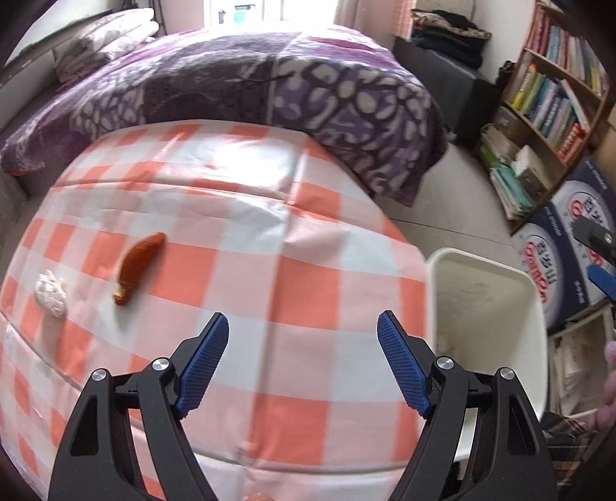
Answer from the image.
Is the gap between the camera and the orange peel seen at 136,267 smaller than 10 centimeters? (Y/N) N
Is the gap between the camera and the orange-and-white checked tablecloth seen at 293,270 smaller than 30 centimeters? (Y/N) Y
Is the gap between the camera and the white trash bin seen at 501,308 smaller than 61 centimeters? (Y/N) Y
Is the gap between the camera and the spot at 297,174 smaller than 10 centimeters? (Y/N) N
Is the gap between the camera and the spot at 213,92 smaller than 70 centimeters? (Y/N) Y
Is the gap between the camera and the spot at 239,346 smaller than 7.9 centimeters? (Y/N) N
